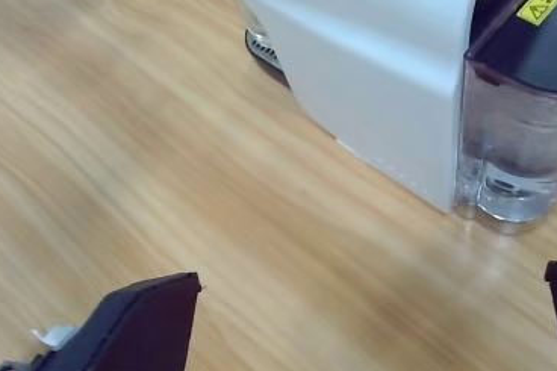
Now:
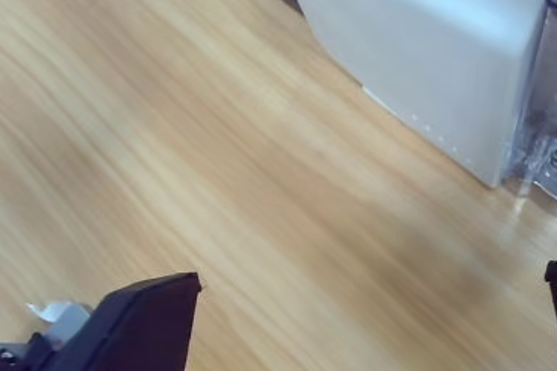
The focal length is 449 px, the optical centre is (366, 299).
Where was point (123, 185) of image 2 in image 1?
[127, 223]
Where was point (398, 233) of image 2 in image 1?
[371, 253]
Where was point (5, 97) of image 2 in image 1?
[18, 152]
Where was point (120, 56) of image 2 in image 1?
[127, 118]
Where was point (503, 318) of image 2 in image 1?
[462, 318]
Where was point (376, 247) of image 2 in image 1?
[352, 265]
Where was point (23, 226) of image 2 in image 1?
[29, 262]
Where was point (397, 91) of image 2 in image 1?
[365, 138]
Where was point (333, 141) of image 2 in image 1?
[313, 182]
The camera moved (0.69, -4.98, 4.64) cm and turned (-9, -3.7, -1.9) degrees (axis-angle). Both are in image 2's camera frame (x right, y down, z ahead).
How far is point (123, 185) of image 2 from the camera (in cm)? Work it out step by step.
In image 1: (127, 223)
Lens distortion: small
With the camera's turn undone = (127, 223) rotated by (9, 3.7, 1.9) degrees = (158, 144)
Disparity in y = 144 − 185 = -41 px
Pixels from centre = 144 − 299 = -155 px
Depth = (focal length × move down − pixels from centre × move ahead) / disparity = (449 × (-4.98) − (-155) × 4.64) / (-41) = (-2236.02 − (-719.2)) / (-41) = -1516.82 / (-41) = 37.0 cm
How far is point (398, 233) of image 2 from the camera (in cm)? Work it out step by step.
In image 1: (371, 253)
Lens distortion: small
With the camera's turn undone = (371, 253) rotated by (9, 3.7, 1.9) degrees = (403, 180)
Disparity in y = 180 − 233 = -53 px
Pixels from centre = 180 − 299 = -119 px
Depth = (focal length × move down − pixels from centre × move ahead) / disparity = (449 × (-4.98) − (-119) × 4.64) / (-53) = (-2236.02 − (-552.16)) / (-53) = -1683.86 / (-53) = 31.8 cm
